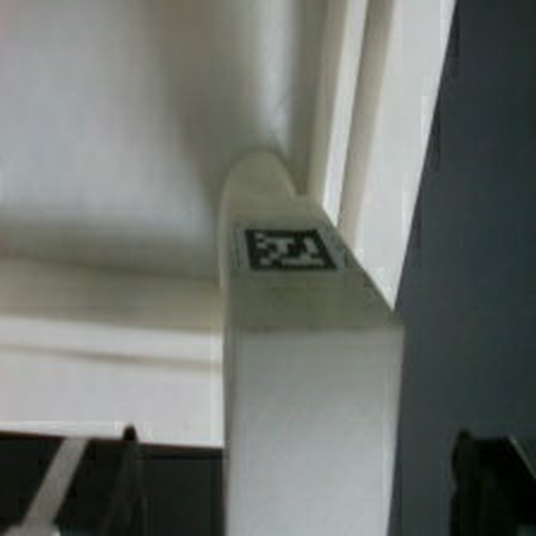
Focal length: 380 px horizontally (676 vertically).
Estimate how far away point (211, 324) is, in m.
0.143
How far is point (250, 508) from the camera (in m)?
0.066
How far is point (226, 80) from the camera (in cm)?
14.5
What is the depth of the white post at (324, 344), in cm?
6.6
